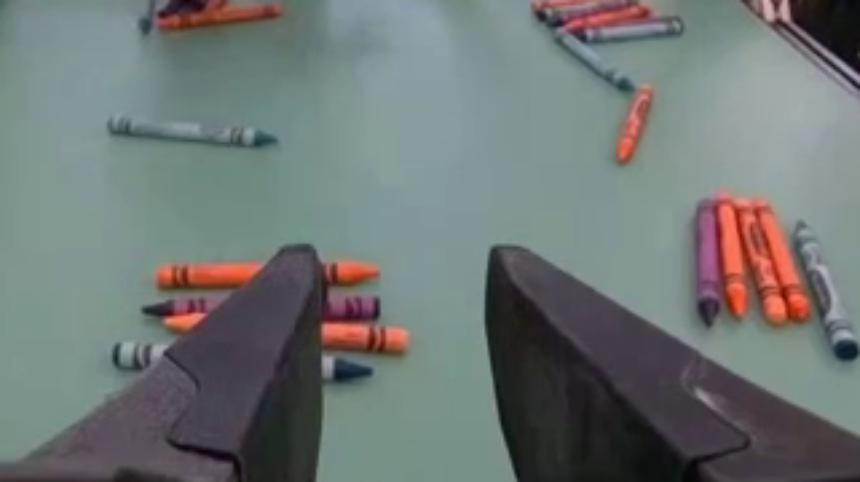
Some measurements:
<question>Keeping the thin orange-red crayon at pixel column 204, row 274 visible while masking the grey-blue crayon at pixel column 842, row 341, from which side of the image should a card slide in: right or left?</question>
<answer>right</answer>
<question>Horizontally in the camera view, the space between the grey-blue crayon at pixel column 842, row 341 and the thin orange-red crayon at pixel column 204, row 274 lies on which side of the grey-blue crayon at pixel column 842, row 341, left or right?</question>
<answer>left</answer>
